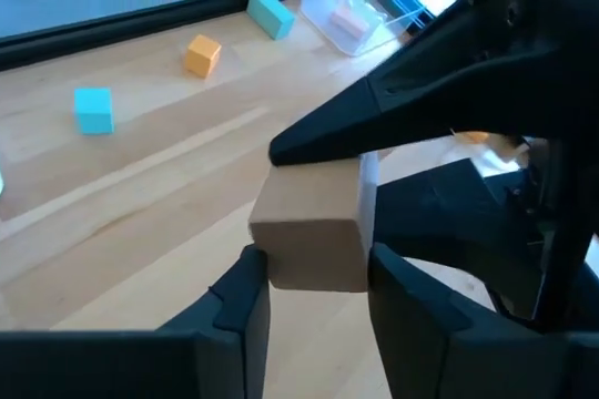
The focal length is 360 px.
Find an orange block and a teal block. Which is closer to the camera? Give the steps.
Orange block: at (203, 49), depth: about 40.7 cm
Teal block: at (92, 98), depth: about 32.7 cm
Compare the depths: 32.7 < 40.7
Closer: teal block
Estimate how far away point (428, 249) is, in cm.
13.0
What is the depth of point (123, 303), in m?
0.287
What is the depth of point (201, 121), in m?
0.396
